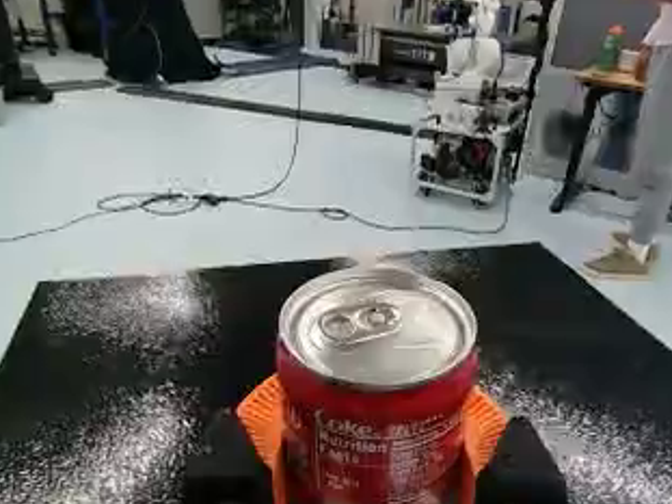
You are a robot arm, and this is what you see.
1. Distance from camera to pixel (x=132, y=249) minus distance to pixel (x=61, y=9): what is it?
-14.9 feet.
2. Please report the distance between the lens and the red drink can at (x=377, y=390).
0.4 feet.
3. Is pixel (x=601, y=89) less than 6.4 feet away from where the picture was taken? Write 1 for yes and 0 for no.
0
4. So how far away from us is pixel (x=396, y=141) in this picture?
12.9 feet.
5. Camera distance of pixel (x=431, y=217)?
8.8 feet.
